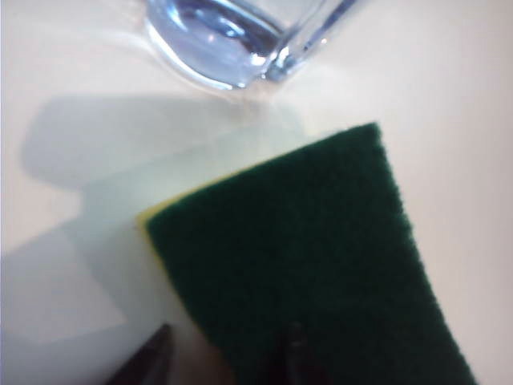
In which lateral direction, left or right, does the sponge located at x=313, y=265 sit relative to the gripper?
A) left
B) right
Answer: B
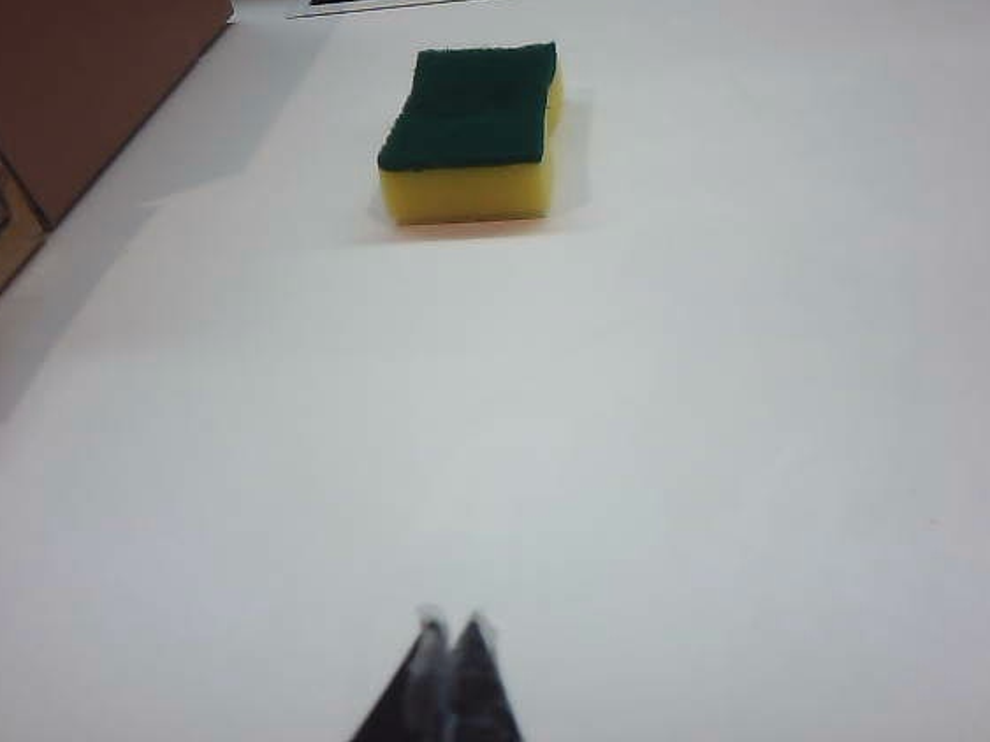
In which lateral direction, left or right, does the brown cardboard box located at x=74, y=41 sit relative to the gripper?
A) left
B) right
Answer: A
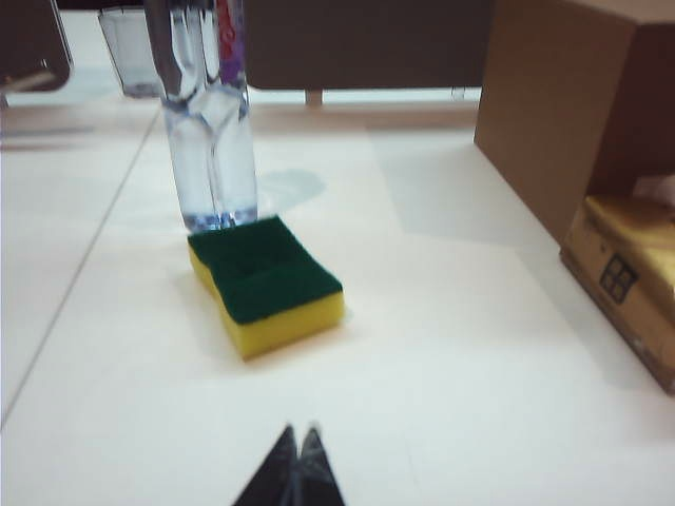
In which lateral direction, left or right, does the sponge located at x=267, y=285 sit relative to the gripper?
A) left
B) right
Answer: A
